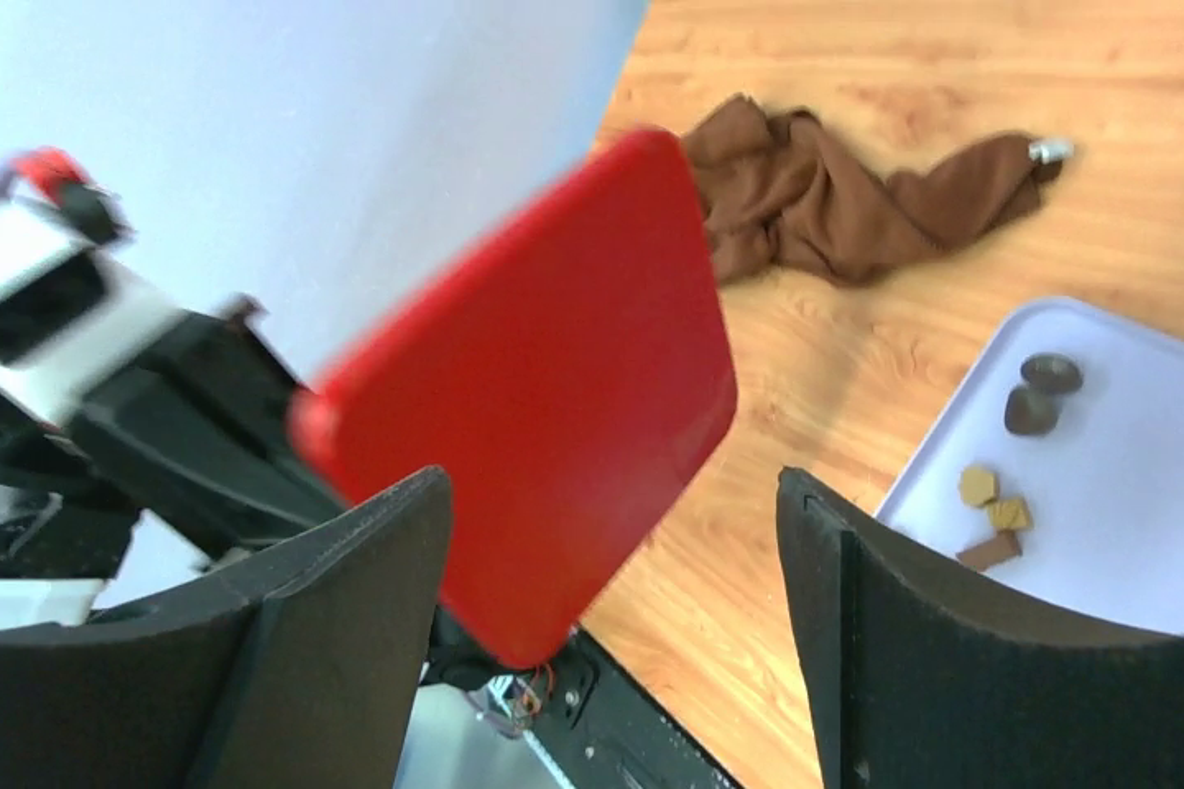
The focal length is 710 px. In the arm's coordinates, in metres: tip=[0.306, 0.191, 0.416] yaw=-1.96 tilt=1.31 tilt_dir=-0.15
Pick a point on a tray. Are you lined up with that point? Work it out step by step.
Tray: at (1178, 484)
Where the gripper would land if lowered vertically: (1071, 595)
Error right in the image ≈ 0.067 m
Error up in the image ≈ 0.060 m
Image right, in the arm's axes = (cos(yaw), sin(yaw)) = (cos(-1.96), sin(-1.96)) = (-0.379, -0.925)
Image up, in the arm's axes = (-sin(yaw), cos(yaw)) = (0.925, -0.379)
Move = error right × image right + error up × image up = 0.067 × (-0.379, -0.925) + 0.060 × (0.925, -0.379) = (0.030, -0.085) m
New position = tip + move = (0.306, 0.191) + (0.030, -0.085) = (0.336, 0.106) m
Distance to move = √(0.030² + (-0.085)²) = 0.090 m
Lined up (within 0.02 m)? 0.090 ≥ 0.02, so no
